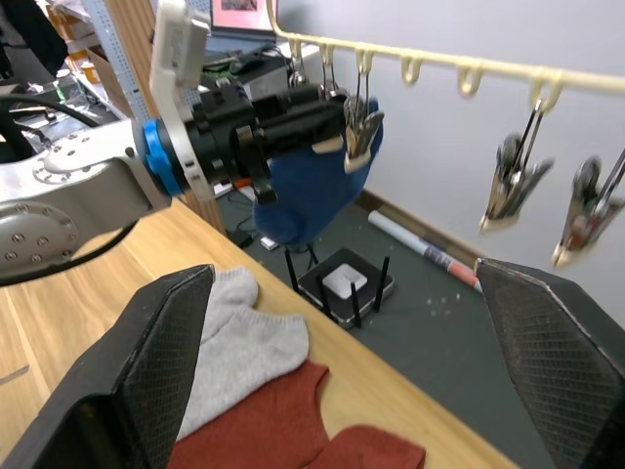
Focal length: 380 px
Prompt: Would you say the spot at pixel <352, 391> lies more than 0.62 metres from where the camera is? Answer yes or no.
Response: no

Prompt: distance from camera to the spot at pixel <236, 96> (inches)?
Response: roughly 9.2 inches

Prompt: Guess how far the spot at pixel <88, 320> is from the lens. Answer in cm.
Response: roughly 43.2 centimetres

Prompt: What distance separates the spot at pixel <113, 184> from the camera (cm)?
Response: roughly 22.3 centimetres

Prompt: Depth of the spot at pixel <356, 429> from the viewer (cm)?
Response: roughly 31.3 centimetres

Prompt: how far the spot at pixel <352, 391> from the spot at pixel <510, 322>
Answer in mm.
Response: roughly 284 millimetres

